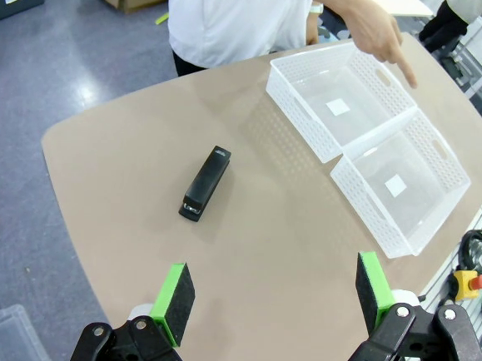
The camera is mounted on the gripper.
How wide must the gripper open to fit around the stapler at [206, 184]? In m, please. 0.032
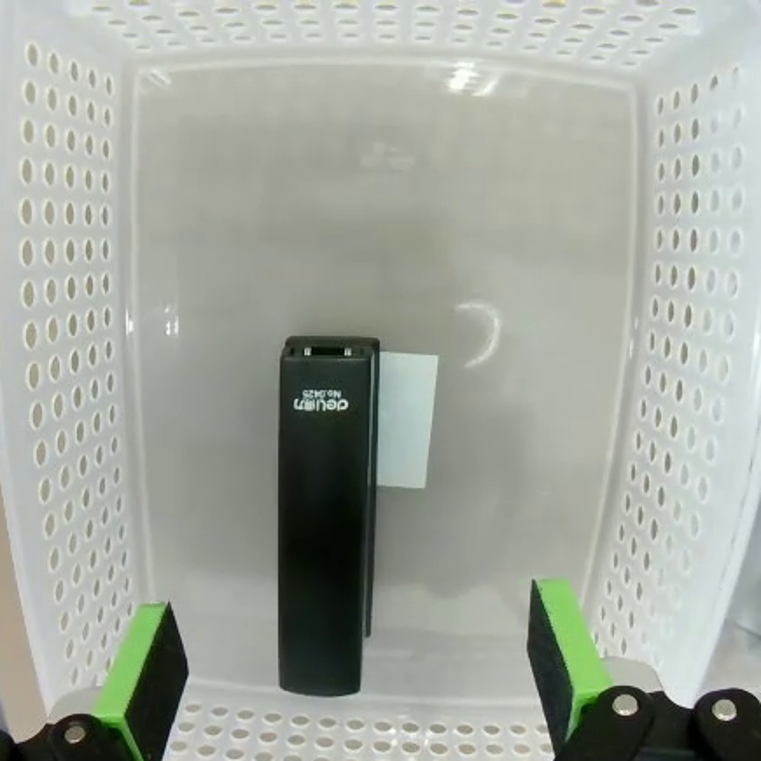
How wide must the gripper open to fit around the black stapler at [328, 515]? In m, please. 0.030
